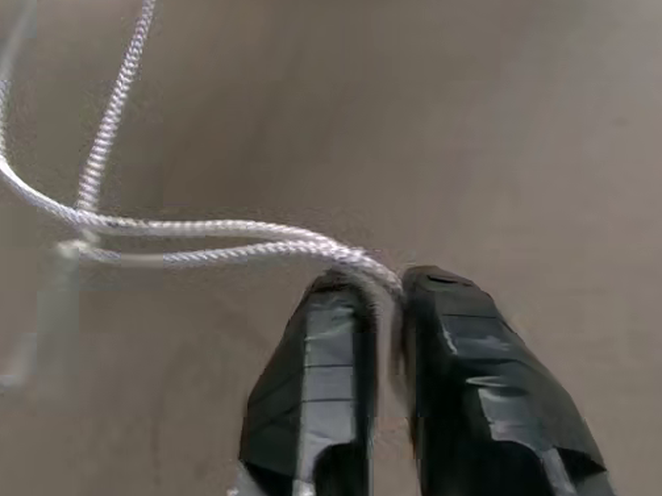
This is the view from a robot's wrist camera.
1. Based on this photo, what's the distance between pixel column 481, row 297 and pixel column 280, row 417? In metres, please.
0.035 m
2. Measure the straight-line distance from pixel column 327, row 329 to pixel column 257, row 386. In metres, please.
0.012 m
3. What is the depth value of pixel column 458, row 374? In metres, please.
0.065 m
